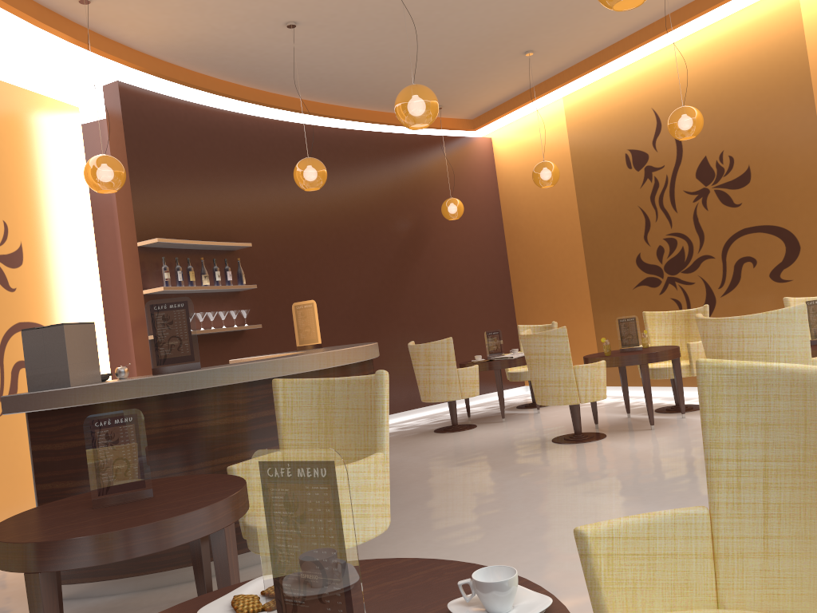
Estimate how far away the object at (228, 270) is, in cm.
733.8
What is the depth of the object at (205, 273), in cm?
707.0
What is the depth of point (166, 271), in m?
6.571
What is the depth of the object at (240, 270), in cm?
748.7
